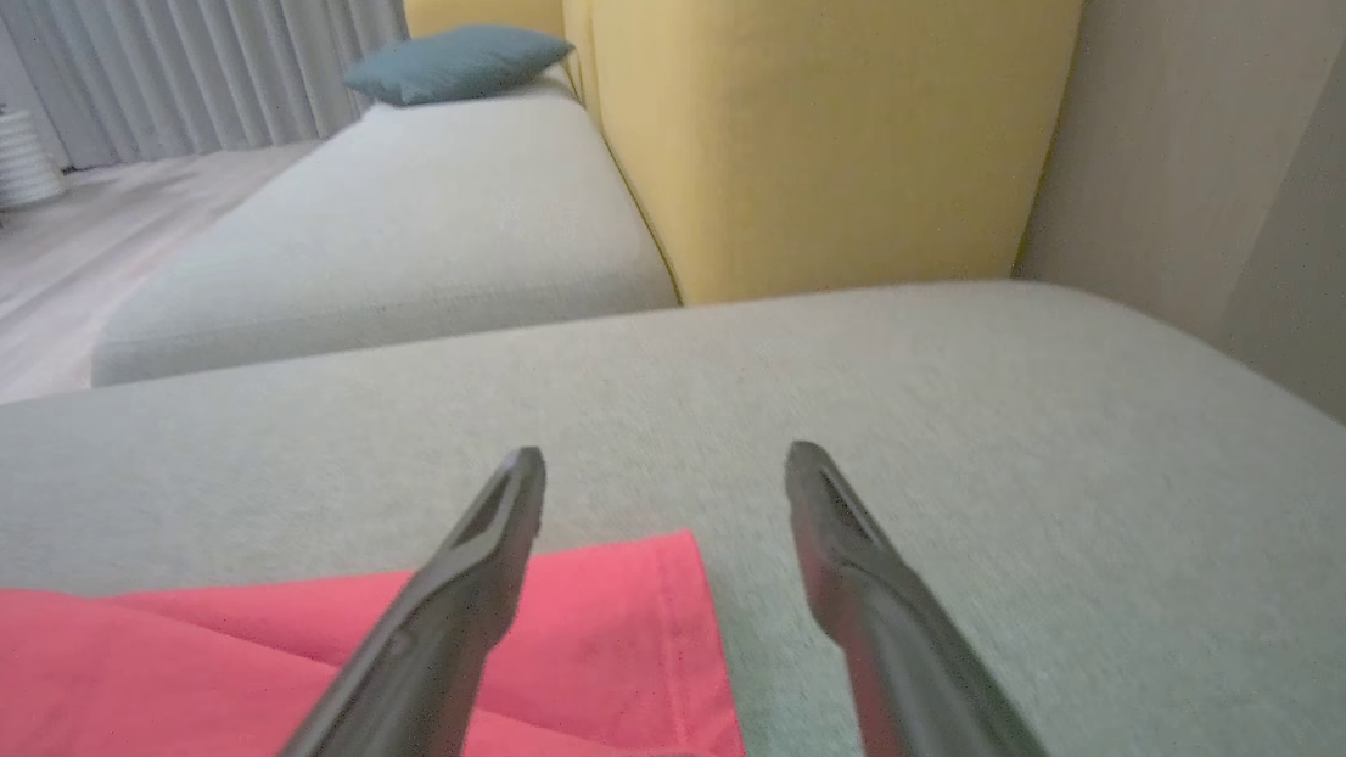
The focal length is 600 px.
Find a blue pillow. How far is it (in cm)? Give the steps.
Position in the image: (469, 61)
Edges: (345, 77), (571, 49)
Span in the image = sqrt((571 - 345)^2 + (77 - 49)^2) = 228 px
Actual span: about 60.7 cm
Distance from the camera = focal length * actual span / span in the image = 600 * 60.7 / 228 = 159.7 cm
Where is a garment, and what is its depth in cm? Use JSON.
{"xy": [68, 700], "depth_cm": 15.9}
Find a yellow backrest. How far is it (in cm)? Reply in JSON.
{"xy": [826, 73], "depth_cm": 43.4}
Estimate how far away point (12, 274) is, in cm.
176.4
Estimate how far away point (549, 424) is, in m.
0.286
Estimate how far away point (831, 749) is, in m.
0.164
